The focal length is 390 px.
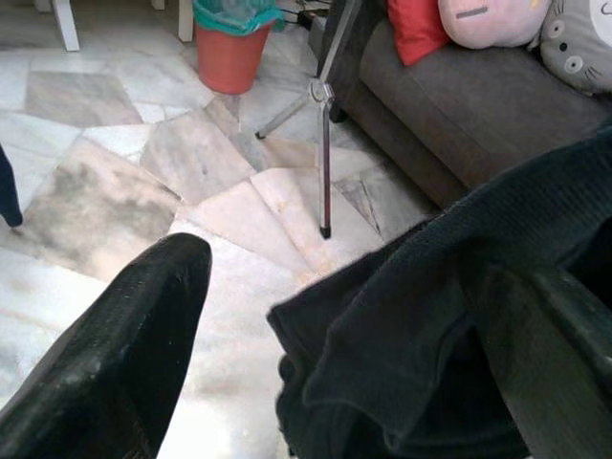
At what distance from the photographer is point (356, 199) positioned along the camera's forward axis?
1182 millimetres

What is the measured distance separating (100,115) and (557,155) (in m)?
1.245

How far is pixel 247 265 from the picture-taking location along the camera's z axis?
36.93 inches

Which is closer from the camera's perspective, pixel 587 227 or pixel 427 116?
pixel 587 227

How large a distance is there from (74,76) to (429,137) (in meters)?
1.069

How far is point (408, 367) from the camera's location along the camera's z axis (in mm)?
116

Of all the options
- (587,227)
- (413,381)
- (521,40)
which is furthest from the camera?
(521,40)

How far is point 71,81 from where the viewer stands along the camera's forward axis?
1.146m

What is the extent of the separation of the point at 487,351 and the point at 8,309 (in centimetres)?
90.5

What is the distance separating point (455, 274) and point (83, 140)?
1157 millimetres

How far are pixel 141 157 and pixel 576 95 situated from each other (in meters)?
1.189

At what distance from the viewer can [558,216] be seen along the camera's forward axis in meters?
0.088

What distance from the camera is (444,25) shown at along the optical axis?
93.3 cm

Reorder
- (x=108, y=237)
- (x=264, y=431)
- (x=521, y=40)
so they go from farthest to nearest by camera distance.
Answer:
(x=521, y=40) → (x=108, y=237) → (x=264, y=431)

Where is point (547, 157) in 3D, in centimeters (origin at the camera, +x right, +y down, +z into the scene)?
(5.2, -1.6, 8.4)

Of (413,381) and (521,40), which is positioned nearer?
(413,381)

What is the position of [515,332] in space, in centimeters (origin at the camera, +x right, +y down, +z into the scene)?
(4.0, 2.0, 7.5)

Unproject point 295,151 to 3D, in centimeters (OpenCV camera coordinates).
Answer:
(-4.3, -25.2, 123.9)

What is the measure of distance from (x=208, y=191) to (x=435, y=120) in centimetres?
63.0

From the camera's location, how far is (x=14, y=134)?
975 millimetres

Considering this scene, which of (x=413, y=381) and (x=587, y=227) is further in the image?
(x=413, y=381)

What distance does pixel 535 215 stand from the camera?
0.292 feet

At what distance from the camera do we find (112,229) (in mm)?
893
